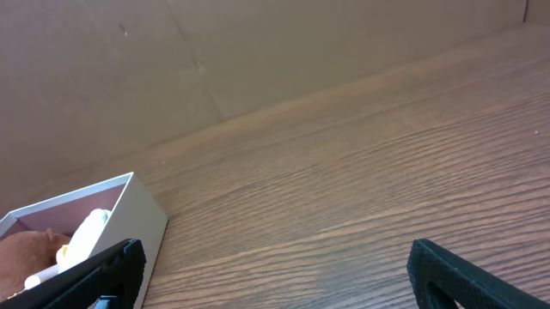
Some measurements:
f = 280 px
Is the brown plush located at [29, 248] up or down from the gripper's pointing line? down
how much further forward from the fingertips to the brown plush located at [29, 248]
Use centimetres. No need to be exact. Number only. 18
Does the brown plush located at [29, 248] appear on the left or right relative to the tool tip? left
